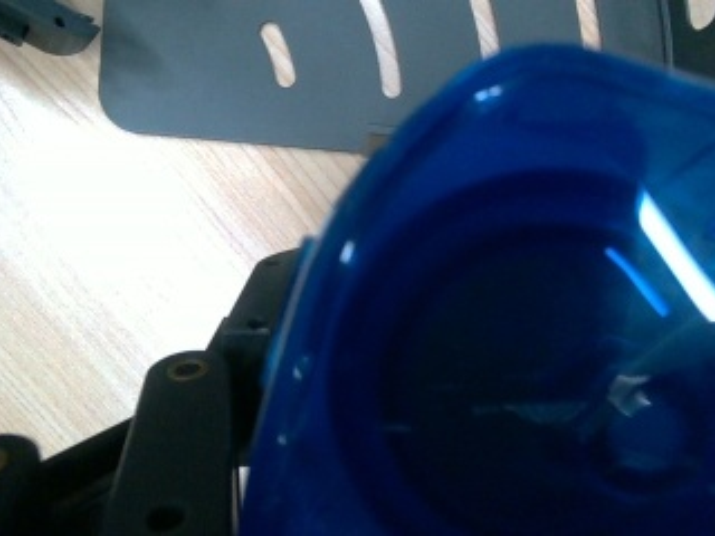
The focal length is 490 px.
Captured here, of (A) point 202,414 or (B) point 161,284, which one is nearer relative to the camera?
(A) point 202,414

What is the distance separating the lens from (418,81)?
188 mm

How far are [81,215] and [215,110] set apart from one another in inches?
2.62

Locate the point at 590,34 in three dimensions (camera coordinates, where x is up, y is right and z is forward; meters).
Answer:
(0.091, 0.091, 0.190)

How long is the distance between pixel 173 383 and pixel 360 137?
138 millimetres

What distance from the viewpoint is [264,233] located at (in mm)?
190

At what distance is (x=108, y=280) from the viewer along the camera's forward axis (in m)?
0.19

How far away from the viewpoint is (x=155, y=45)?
0.599 ft

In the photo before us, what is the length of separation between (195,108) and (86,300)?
87mm

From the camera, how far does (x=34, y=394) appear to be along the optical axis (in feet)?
0.62

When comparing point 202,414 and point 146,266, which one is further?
point 146,266

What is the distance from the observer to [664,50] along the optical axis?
0.19 m

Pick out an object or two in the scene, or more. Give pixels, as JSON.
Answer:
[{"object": "blue-capped bottle", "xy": [568, 324]}]

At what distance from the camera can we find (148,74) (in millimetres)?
183

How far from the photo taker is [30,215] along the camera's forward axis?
18.5 centimetres

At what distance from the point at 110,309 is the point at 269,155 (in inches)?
3.44

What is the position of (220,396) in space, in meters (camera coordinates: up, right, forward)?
(-0.018, -0.020, 0.069)
